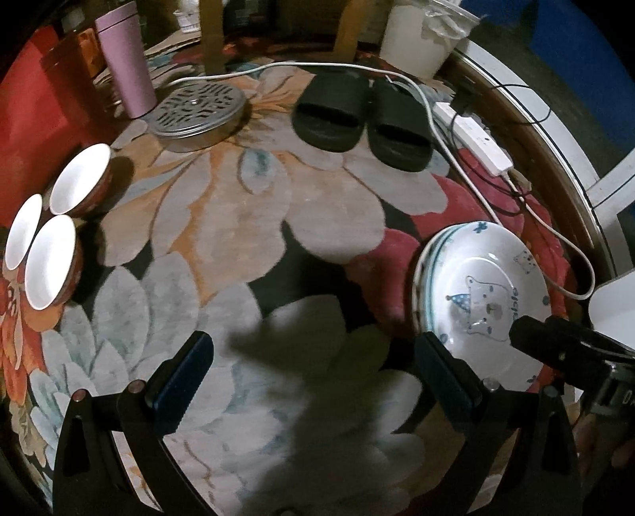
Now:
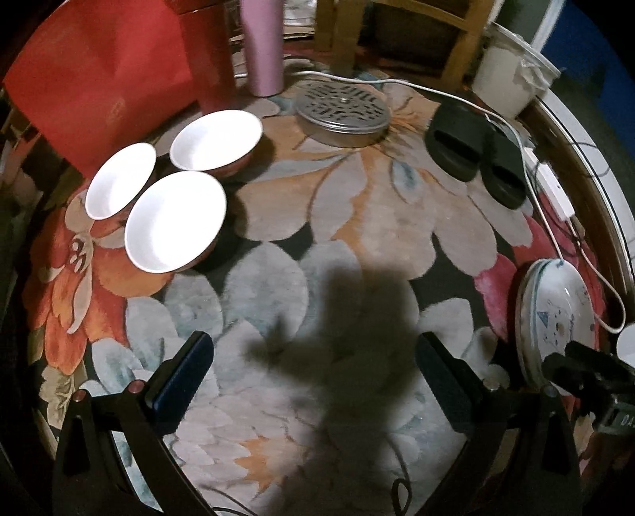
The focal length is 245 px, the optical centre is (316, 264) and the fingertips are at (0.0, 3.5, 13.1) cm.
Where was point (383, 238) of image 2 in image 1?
[219, 240]
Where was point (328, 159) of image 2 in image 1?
[176, 168]
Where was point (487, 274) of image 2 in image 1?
[366, 257]
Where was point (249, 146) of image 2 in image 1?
[97, 179]
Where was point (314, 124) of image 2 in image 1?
[160, 136]
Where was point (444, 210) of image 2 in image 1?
[303, 191]
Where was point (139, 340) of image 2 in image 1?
[52, 368]
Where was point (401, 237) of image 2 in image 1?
[239, 235]
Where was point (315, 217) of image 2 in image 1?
[155, 233]
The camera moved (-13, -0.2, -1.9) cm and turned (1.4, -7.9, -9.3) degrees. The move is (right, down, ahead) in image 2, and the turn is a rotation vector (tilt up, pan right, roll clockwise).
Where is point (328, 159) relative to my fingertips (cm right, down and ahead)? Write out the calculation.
Match in image 1: (176, 168)
Lens distortion: too large to triangulate
Depth ≈ 29.1 cm
Right of the camera ≈ 1.6 cm
Down from the camera ≈ -13.4 cm
From the fingertips = (right, down, depth) − fingertips = (1.6, -13.4, 29.1) − (0.0, 3.5, 13.1) = (1.6, -16.9, 16.0) cm
Would the fingertips close on that exact spot? no
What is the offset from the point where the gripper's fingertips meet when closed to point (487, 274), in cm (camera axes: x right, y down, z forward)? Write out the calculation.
Match in image 1: (366, 257)
Lens distortion: too large to triangulate
Depth ≈ 25.2 cm
Right of the camera ≈ 21.4 cm
Down from the camera ≈ 1.2 cm
From the fingertips = (right, down, depth) − fingertips = (21.4, 1.2, 25.2) − (0.0, 3.5, 13.1) = (21.4, -2.3, 12.1) cm
Would the fingertips close on that exact spot? no
